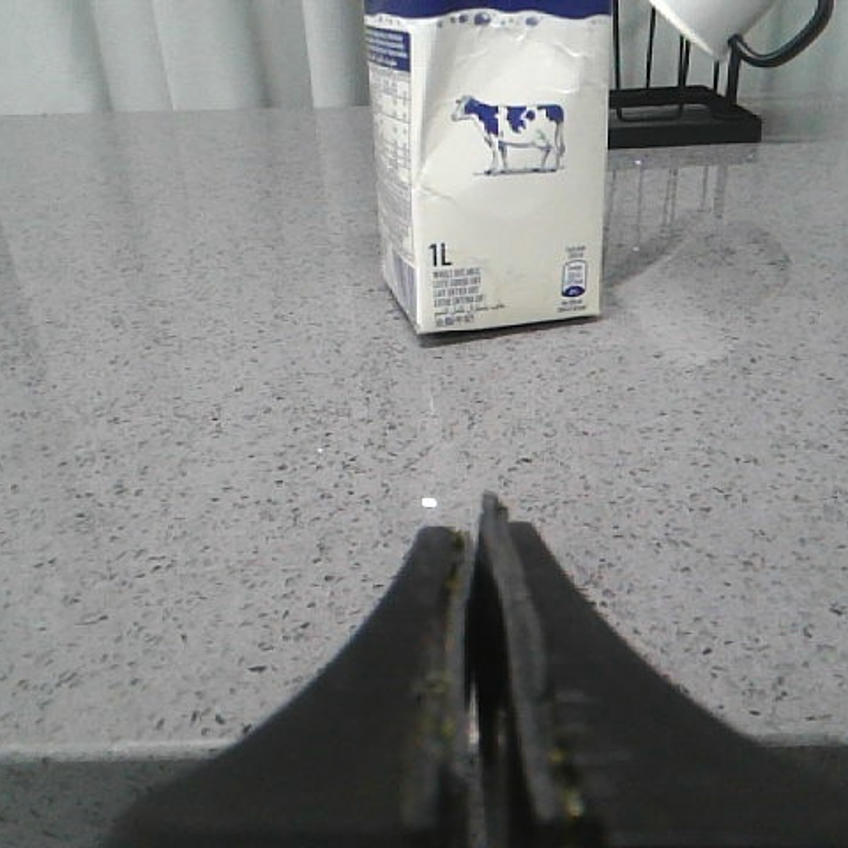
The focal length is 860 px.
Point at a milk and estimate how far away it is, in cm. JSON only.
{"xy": [488, 89], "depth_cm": 28.9}
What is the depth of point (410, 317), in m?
0.330
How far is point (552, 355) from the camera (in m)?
0.316
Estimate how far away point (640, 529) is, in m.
0.227
